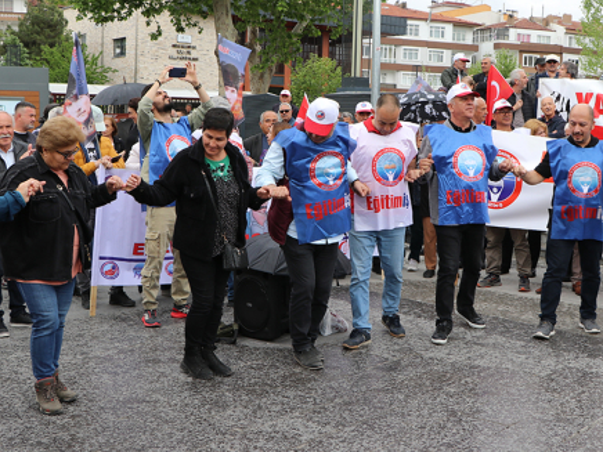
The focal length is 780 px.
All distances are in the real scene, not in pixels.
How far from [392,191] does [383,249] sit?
20.2 inches

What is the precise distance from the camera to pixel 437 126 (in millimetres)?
6767

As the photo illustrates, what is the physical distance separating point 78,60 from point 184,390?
2.92 m

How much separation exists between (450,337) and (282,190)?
7.29ft

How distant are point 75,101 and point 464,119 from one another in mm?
3329

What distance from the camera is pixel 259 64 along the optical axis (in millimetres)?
29798

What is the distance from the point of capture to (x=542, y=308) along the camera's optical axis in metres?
6.80

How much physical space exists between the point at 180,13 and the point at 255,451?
81.1 feet

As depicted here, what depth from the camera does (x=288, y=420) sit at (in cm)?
488

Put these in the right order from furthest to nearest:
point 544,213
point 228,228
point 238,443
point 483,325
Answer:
point 544,213 > point 483,325 > point 228,228 > point 238,443

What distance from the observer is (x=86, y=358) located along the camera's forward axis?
630cm

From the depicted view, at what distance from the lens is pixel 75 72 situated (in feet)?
21.7

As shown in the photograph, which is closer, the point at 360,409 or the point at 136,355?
the point at 360,409

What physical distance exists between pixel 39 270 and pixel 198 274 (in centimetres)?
116

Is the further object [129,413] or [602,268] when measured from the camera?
[602,268]

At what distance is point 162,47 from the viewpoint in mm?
51007

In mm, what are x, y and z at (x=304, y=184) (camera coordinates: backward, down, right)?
(-6076, -324, 29)

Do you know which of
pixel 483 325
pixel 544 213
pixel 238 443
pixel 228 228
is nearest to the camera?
pixel 238 443

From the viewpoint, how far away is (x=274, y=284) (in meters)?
6.71

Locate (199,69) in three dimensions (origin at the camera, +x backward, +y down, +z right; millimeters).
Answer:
(-50844, -10155, -6578)

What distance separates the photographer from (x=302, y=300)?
6.09m

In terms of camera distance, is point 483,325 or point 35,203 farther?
point 483,325

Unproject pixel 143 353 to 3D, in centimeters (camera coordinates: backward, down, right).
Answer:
(-644, 103, -128)
